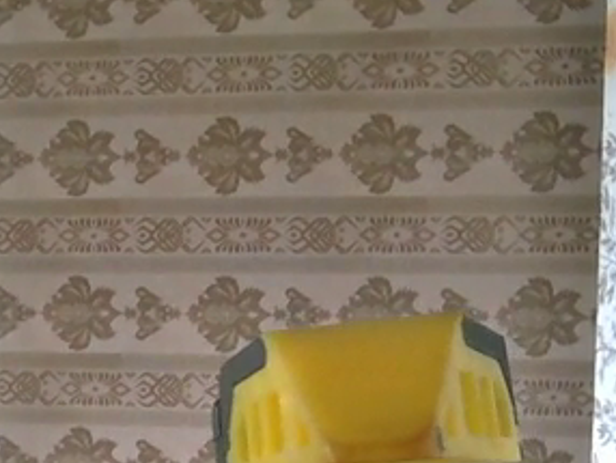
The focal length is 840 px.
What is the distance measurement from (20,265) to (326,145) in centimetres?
29.9

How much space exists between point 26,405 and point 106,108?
28.5cm

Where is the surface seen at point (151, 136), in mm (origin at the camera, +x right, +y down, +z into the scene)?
(-141, -85, 759)

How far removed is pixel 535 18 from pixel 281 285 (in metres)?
0.312

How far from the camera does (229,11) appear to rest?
0.763 meters

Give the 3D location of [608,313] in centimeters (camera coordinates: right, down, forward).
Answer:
(21.9, 6.2, 65.6)

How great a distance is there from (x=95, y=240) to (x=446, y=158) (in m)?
0.319

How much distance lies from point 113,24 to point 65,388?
0.334 metres

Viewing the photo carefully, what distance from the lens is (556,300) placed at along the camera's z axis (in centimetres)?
76.4

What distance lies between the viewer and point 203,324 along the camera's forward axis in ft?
2.484

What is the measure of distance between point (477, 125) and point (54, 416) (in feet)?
1.506

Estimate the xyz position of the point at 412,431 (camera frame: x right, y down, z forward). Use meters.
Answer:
(0.016, 0.031, 0.130)

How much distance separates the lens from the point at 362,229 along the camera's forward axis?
30.01 inches

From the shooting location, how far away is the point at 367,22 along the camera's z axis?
76.6cm

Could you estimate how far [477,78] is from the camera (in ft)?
2.517

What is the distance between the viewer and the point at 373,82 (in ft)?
2.511

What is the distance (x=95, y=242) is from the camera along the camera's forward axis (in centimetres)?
75.6

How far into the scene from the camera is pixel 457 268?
0.763m
